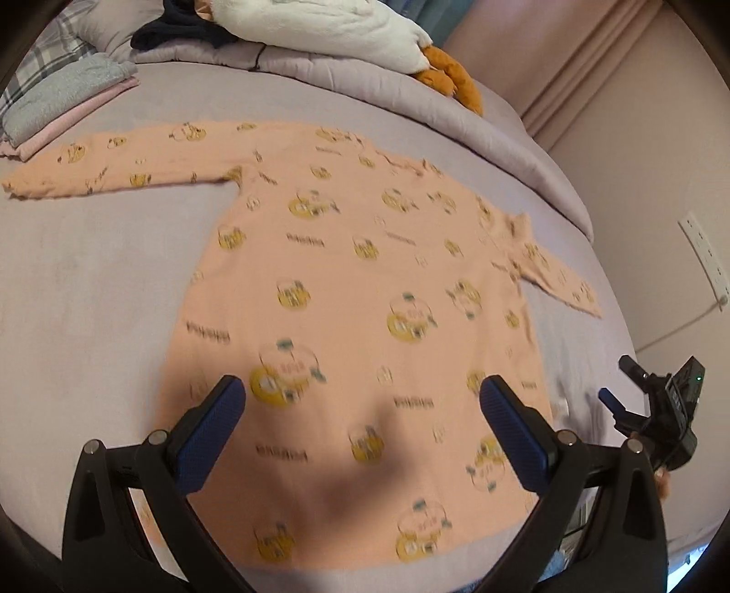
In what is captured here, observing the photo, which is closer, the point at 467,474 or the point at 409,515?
the point at 409,515

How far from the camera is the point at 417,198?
1.068 ft

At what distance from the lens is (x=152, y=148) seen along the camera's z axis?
0.201 m

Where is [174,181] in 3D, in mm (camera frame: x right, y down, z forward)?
(-172, -106, 192)

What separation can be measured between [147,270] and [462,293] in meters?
0.273

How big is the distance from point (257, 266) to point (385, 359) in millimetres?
112

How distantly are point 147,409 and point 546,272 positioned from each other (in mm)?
502

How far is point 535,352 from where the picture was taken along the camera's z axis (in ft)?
0.883

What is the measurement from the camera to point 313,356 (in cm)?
17.3

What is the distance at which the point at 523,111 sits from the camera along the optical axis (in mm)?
1000

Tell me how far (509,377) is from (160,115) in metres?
0.515

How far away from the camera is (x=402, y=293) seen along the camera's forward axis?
9.13 inches

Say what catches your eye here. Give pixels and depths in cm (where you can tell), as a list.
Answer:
- rolled duvet (479, 122): 49.6 cm
- wall (661, 151)

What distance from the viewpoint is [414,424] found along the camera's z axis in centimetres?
17.5

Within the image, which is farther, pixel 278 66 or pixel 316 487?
pixel 278 66

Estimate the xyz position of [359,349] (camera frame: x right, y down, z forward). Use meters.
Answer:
(-0.004, 0.033, 0.189)

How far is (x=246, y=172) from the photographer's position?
225 mm

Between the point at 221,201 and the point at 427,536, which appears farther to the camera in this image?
the point at 221,201
